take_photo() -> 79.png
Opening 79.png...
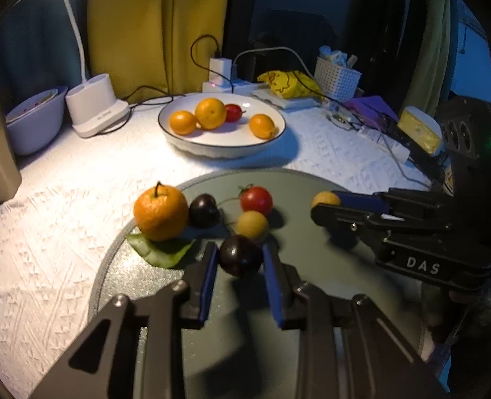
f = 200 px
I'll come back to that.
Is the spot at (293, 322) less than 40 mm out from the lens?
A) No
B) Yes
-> A
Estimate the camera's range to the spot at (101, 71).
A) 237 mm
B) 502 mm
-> A
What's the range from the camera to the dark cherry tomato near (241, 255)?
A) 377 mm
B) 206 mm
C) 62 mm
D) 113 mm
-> D
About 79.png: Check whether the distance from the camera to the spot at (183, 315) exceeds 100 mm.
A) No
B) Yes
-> A
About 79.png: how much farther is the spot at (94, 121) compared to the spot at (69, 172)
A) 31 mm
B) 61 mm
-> B
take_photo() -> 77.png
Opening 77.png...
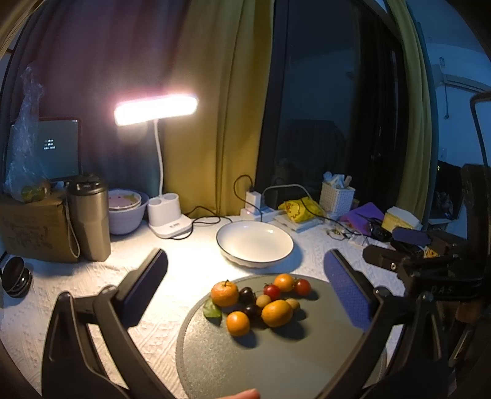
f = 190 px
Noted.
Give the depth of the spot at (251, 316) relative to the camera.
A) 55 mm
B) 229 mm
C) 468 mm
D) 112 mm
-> B
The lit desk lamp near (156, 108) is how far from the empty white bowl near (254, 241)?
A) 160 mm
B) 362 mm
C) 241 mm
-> B
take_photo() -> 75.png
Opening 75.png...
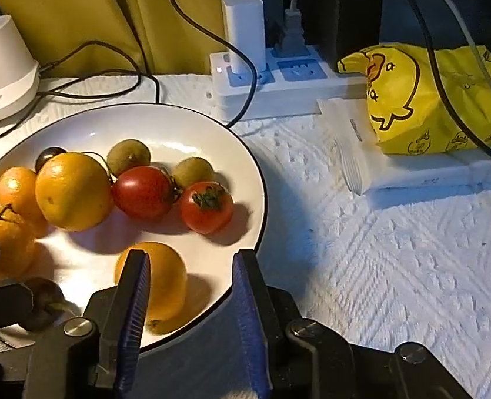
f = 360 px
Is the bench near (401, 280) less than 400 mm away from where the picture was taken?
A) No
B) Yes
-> B
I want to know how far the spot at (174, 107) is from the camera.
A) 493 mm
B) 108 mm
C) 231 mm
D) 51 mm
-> C
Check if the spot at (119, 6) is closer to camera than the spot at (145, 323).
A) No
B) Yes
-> A
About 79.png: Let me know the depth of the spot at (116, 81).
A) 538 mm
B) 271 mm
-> B
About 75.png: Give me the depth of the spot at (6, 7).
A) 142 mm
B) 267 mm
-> B
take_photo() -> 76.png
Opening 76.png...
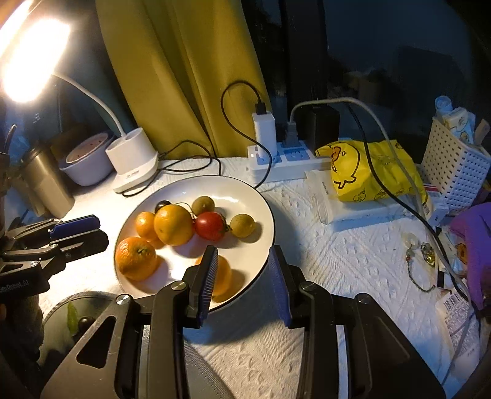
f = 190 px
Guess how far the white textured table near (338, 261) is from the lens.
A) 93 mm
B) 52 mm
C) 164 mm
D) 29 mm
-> C
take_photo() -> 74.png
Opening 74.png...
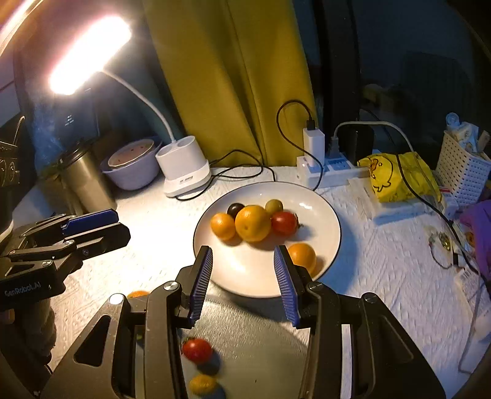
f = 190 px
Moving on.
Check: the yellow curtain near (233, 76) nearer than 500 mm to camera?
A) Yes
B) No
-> A
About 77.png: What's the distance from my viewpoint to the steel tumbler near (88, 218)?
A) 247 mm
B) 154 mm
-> A
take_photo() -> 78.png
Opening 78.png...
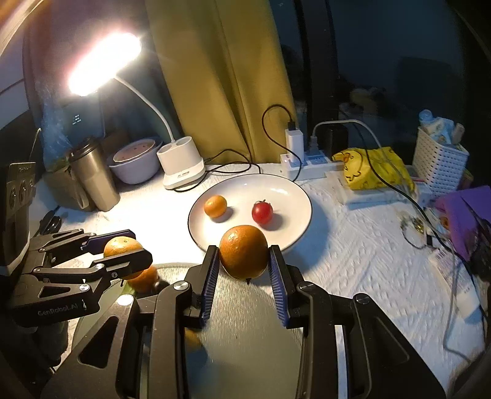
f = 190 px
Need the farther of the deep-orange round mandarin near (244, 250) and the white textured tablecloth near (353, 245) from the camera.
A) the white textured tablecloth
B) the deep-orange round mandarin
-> A
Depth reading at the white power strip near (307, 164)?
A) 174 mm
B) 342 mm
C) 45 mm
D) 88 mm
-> B
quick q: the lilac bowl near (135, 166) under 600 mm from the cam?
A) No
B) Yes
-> B
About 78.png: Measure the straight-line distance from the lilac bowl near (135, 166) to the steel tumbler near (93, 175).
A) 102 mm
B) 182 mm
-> A
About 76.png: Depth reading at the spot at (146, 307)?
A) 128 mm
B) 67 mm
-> B
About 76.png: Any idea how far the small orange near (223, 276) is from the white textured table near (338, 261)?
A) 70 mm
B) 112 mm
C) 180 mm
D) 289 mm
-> B
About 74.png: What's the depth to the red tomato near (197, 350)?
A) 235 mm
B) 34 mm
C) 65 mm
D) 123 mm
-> D
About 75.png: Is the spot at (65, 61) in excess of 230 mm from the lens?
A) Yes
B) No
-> A
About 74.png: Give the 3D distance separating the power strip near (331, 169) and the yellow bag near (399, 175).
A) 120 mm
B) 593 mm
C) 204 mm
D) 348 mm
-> A
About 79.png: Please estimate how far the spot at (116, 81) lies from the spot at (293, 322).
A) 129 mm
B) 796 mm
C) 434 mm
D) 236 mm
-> C
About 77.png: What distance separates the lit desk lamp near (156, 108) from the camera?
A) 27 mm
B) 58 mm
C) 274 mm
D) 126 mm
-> C
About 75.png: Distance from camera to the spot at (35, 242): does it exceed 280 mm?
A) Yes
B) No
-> B
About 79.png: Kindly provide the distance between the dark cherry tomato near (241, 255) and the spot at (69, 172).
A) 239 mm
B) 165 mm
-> A
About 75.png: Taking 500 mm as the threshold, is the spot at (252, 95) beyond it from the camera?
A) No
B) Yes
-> A
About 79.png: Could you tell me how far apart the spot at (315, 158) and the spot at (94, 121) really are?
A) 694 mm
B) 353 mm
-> B
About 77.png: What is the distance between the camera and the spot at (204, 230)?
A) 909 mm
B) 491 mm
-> B
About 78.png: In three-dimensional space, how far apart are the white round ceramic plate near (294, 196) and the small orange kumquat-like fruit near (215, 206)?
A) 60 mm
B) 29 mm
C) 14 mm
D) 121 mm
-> D
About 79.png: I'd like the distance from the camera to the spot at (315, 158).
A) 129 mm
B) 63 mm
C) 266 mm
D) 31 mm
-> C
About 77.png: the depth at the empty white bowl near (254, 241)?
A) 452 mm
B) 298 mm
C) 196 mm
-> A
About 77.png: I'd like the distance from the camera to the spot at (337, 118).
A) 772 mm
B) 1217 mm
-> A
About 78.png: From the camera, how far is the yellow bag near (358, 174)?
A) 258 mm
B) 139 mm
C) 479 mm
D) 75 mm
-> A
